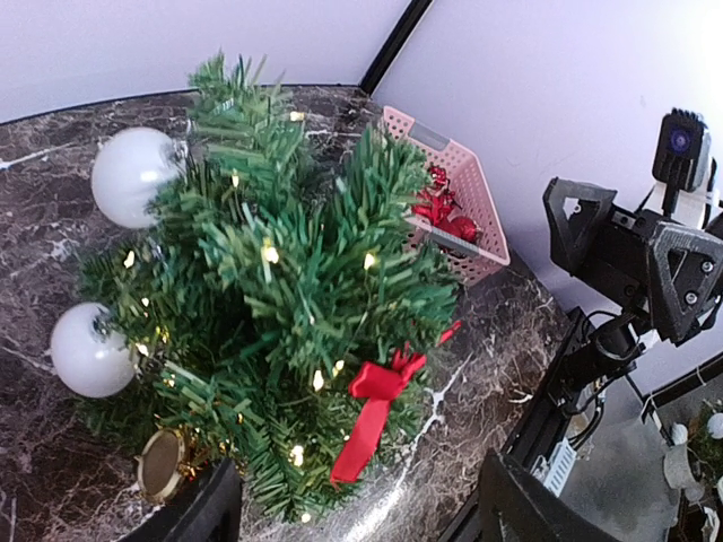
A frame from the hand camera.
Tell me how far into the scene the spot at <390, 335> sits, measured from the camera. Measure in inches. 5.7 in
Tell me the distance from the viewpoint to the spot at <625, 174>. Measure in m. 0.594 m
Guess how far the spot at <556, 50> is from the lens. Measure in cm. 59.9 cm
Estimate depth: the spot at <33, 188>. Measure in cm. 33.1 cm
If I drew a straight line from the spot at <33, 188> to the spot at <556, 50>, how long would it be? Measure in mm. 878 mm
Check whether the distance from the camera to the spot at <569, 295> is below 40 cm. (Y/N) N
